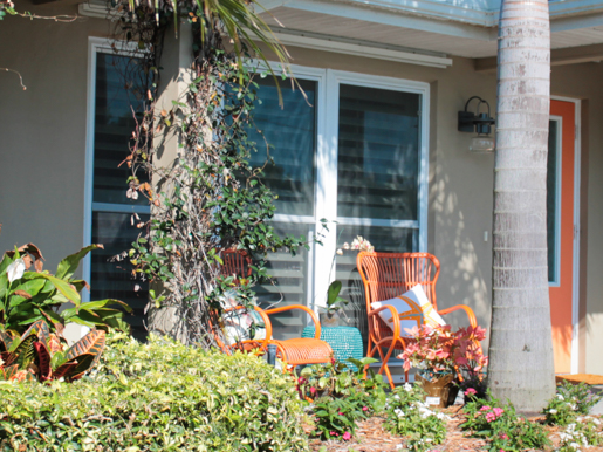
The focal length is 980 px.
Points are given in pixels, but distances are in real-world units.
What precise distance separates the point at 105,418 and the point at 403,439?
6.29 ft

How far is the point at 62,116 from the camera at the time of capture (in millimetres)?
6514

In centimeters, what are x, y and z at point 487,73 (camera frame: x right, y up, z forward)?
(158, 130, 830)

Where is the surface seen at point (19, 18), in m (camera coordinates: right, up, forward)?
(-1.85, 1.37, 6.44)

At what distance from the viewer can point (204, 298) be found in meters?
5.69

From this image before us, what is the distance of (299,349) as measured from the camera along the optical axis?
6389mm

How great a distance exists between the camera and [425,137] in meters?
8.09

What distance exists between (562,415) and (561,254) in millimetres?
3554

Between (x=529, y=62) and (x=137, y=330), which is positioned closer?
(x=529, y=62)

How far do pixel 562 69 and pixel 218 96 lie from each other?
403cm

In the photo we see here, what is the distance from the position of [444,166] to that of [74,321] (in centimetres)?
396

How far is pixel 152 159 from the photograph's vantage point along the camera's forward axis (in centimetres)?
578

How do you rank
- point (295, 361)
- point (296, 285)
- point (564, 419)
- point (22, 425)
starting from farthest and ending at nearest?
1. point (296, 285)
2. point (295, 361)
3. point (564, 419)
4. point (22, 425)

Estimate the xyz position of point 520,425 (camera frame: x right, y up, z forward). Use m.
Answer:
(1.11, -1.01, 5.00)

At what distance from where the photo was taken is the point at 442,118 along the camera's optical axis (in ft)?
26.5

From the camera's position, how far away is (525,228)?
5.50 meters

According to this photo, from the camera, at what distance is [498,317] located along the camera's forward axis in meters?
5.53

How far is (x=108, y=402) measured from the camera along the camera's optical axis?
3643 millimetres

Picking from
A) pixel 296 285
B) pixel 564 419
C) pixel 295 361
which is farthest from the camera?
pixel 296 285

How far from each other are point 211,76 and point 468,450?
2562mm

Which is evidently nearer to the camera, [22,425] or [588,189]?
[22,425]

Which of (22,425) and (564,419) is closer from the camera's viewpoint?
(22,425)

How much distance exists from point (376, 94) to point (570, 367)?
3023mm
